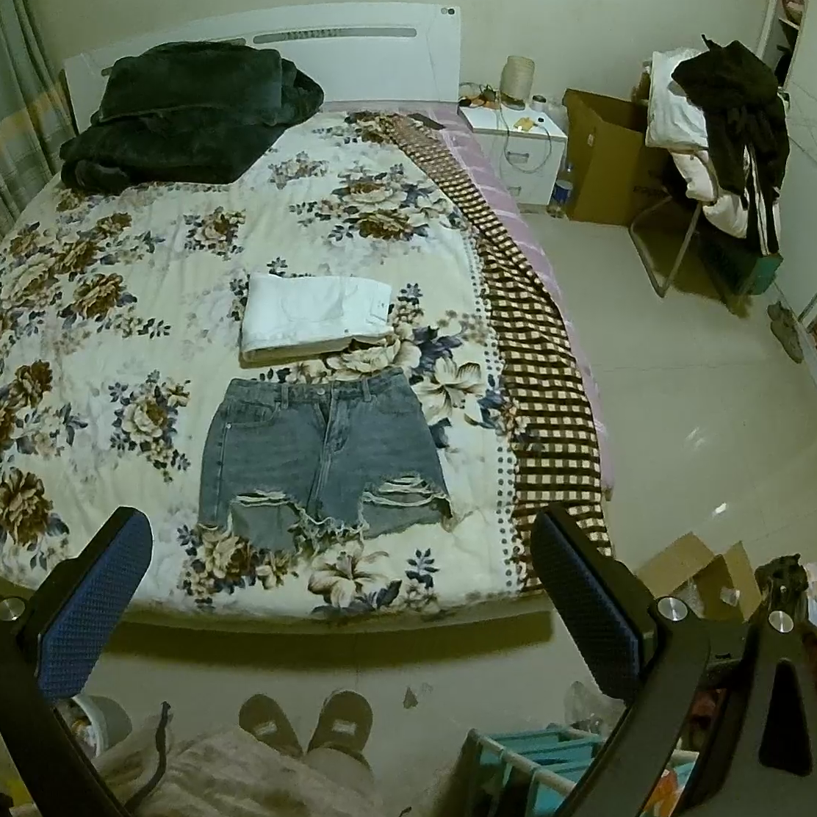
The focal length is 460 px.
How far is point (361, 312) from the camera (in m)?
0.995
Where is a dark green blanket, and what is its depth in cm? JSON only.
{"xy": [190, 112], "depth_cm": 139.7}
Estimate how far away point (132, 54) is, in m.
1.594
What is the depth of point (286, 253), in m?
1.181
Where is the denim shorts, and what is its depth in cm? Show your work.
Position in the image: (305, 463)
Edges: (202, 468), (437, 453)
Size in the image = sqrt((437 - 202)^2 + (468 - 453)^2) = 235 px
Real size: about 45.2 cm
Distance = focal length * real size / size in the image = 460 * 45.2 / 235 = 88.5 cm
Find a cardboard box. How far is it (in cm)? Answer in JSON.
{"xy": [615, 168], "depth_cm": 176.5}
